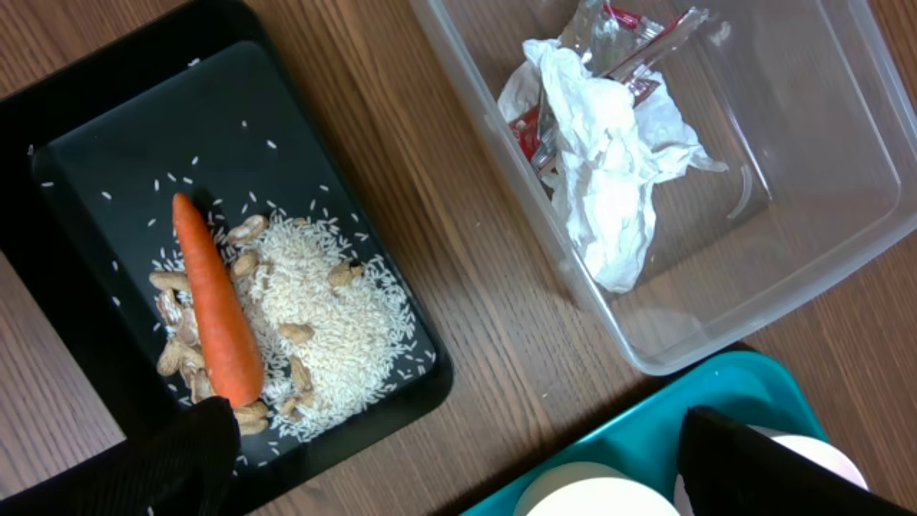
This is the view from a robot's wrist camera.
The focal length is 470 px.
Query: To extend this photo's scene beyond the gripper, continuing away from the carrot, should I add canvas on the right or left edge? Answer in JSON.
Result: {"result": "right"}
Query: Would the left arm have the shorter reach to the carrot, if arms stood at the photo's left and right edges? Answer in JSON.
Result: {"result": "yes"}
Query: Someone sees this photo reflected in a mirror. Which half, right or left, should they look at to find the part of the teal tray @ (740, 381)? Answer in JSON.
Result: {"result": "left"}
